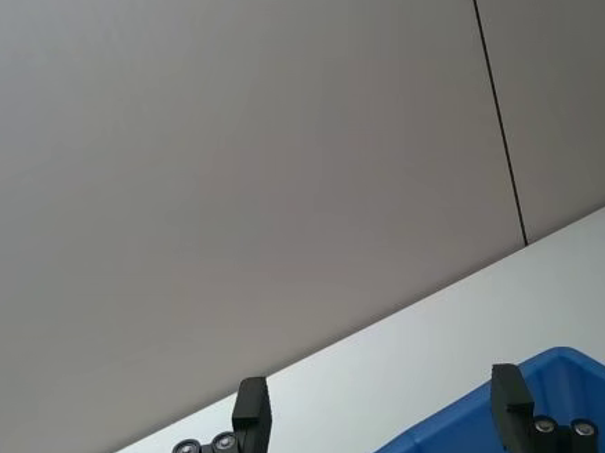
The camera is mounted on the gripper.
Relative to the camera, is the spot at pixel (32, 420) farther off than the spot at pixel (555, 167)? Reply YES or NO.
NO
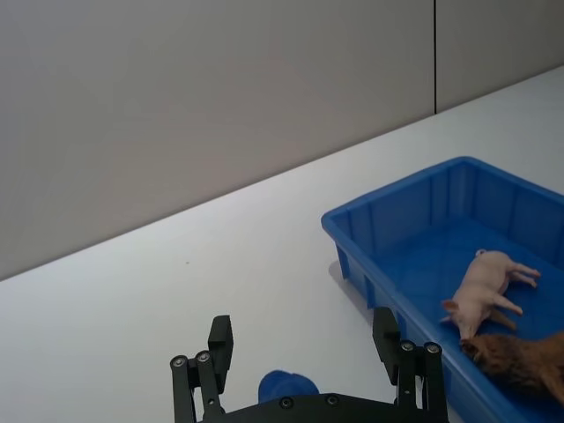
Relative to the camera, is the spot at pixel (390, 122) farther off than the spot at pixel (2, 100)? Reply YES or NO.
YES
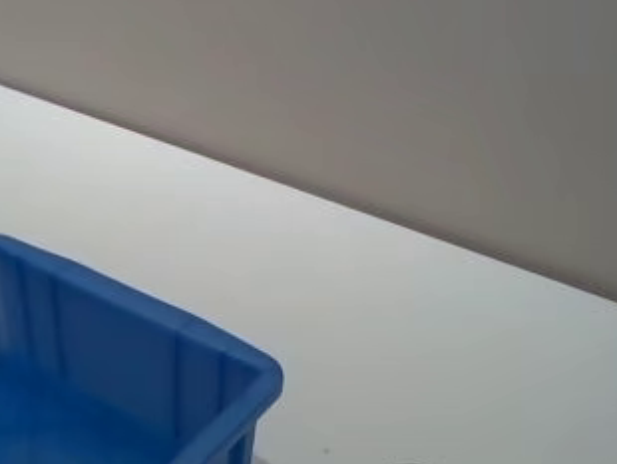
Relative to the camera, is the spot at pixel (62, 449) farther off than the spot at pixel (154, 164)? Reply YES or NO.
NO
